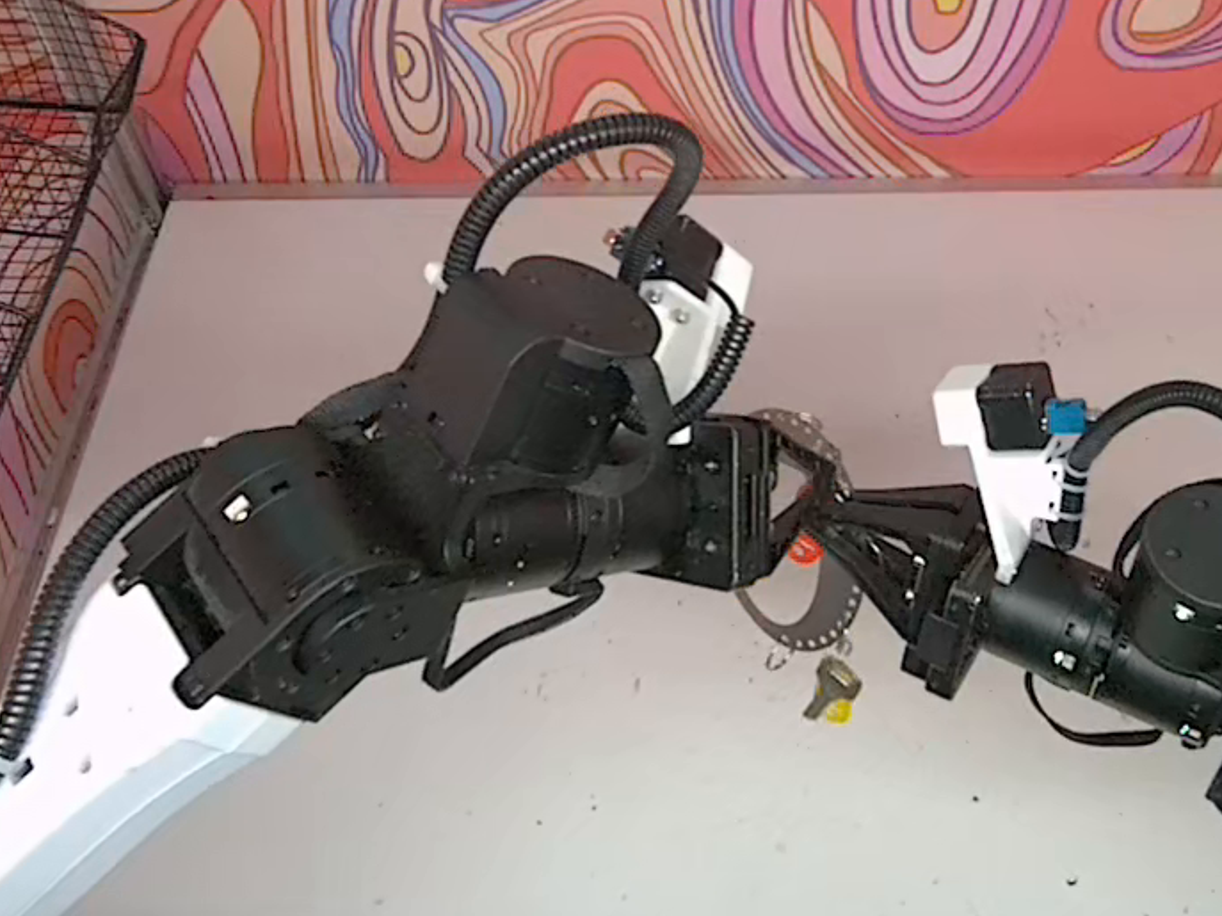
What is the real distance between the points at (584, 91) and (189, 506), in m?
0.845
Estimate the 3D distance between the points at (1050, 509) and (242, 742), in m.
0.346
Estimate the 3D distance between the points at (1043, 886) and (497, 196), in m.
0.650
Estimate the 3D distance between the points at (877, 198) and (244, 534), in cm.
95.3
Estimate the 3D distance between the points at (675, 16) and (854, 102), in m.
0.193
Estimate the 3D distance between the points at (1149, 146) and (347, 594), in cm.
104.8
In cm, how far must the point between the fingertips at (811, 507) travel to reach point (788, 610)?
6.3
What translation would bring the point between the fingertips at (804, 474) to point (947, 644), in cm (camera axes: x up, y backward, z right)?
-7.0, 3.6, 6.0
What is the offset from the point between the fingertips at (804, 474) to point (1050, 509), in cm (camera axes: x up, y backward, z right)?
-1.3, 2.5, 10.8
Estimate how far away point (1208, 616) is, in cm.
49.7
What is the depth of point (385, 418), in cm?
44.1
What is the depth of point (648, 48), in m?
1.169
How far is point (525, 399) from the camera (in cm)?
41.9
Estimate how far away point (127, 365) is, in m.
1.113
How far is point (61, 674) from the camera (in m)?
0.395
